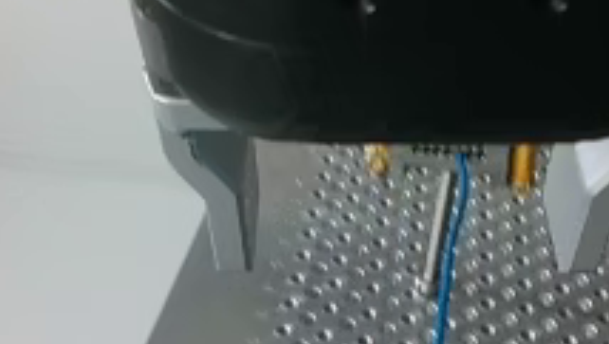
In this photo, does the surface at (277, 316) lie less than 0.2 metres from the point the shot was taken from? Return JSON.
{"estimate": false}
In this photo, does the surface at (89, 140) lie less than 1 metre from the point the shot was taken from? Return JSON.
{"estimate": false}
In this photo, does the surface at (89, 282) lie less than 2 metres from the point the shot was taken from? Return JSON.
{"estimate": true}
